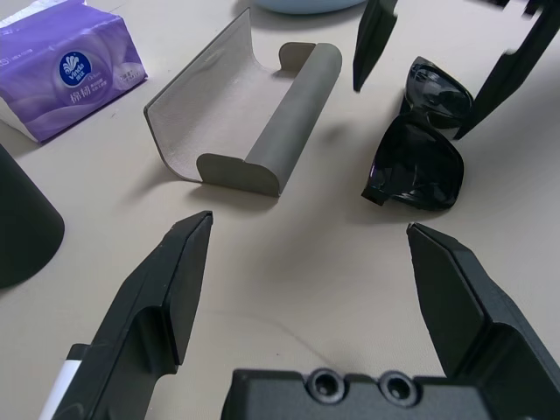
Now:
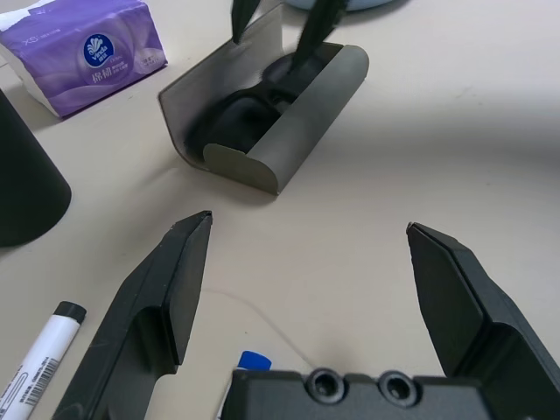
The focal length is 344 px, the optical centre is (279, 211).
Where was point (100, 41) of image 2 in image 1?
[76, 59]
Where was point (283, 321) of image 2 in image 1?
[302, 327]
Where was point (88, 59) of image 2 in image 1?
[65, 79]
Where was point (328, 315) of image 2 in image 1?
[346, 315]
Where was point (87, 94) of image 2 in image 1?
[66, 116]
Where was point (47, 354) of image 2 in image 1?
hidden
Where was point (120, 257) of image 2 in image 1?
hidden
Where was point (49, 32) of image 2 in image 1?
[21, 54]
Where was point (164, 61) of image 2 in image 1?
[144, 75]
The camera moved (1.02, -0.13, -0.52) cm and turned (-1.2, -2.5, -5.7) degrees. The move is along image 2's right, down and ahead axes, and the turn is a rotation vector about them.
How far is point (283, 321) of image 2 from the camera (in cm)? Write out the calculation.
Same point in image 1: (302, 327)
Lens distortion: small
Corrected for the turn = (302, 327) rotated by (1.2, 2.5, 5.7) degrees = (306, 322)
Shift in x = 306 − 283 = 23 px
Pixels from centre = 306 − 279 = 27 px
Depth = (focal length × move right − pixels from centre × move ahead) ÷ shift = (344 × 1.02 − 27 × (-0.52)) ÷ 23 = (350.88 − (-14.04)) ÷ 23 = 364.92 ÷ 23 = 15.9 cm
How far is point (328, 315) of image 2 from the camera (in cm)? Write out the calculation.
Same point in image 1: (346, 315)
Lens distortion: small
Corrected for the turn = (346, 315) rotated by (1.2, 2.5, 5.7) degrees = (351, 315)
Shift in x = 351 − 328 = 23 px
Pixels from centre = 351 − 279 = 72 px
Depth = (focal length × move right − pixels from centre × move ahead) ÷ shift = (344 × 1.02 − 72 × (-0.52)) ÷ 23 = (350.88 − (-37.44)) ÷ 23 = 388.32 ÷ 23 = 16.9 cm
